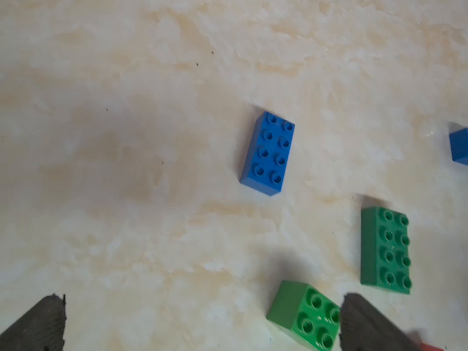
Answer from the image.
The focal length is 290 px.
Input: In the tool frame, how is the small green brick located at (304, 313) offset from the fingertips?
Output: right 7.3cm / down 9.4cm / forward 6.8cm
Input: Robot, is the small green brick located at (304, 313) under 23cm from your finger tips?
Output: yes
